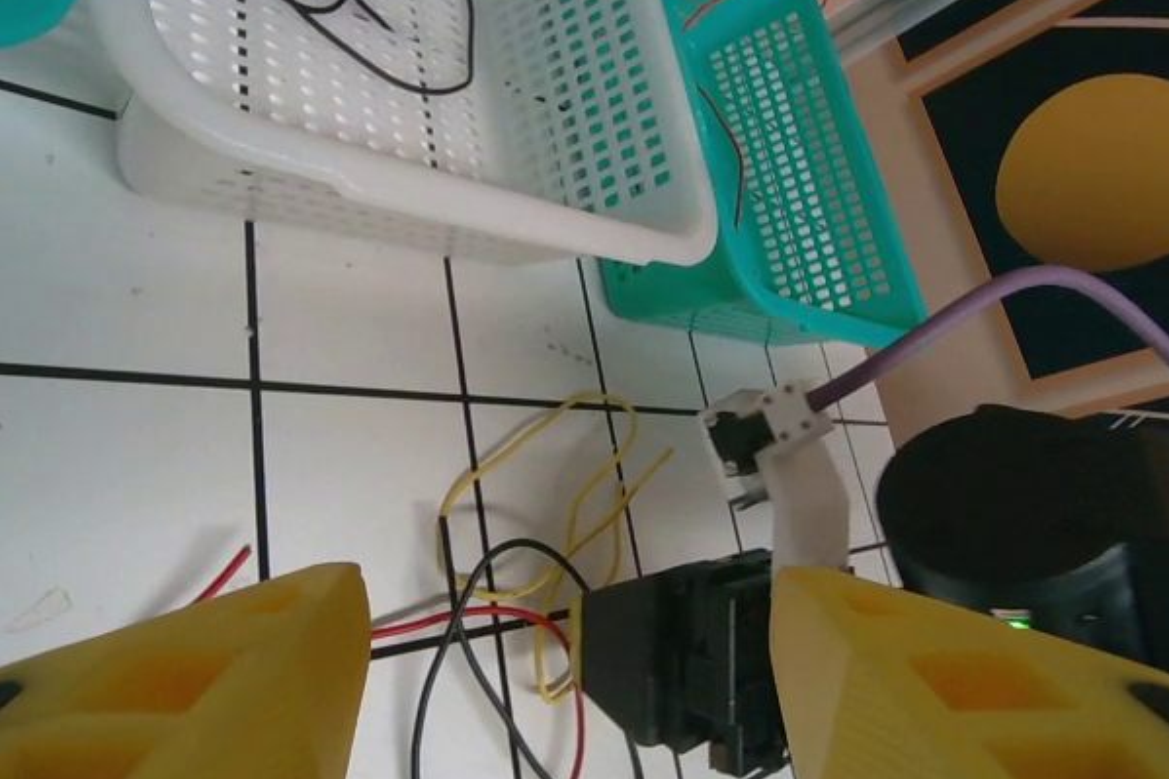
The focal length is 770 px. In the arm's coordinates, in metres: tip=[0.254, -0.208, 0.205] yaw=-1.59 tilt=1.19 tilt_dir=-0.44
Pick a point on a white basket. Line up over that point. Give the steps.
White basket: at (566, 151)
Spot straight below the gripper: (56, 700)
Gap right in the picture ≈ 0.146 m
Gap up in the picture ≈ 0.266 m
Picture right, in the arm's axes = (cos(yaw), sin(yaw)) = (cos(-1.59), sin(-1.59)) = (-0.019, -1.000)
Picture up, in the arm's axes = (-sin(yaw), cos(yaw)) = (1.000, -0.019)
Move = gap right * picture right + gap up * picture up = 0.146 * (-0.019, -1.000) + 0.266 * (1.000, -0.019) = (0.263, -0.151) m
Target = tip + move = (0.254, -0.208) + (0.263, -0.151) = (0.517, -0.359) m
Length of the move = sqrt(0.263^2 + (-0.151)^2) = 0.303 m
Lined up already (within 0.02 m)? 0.303 >= 0.02, so no
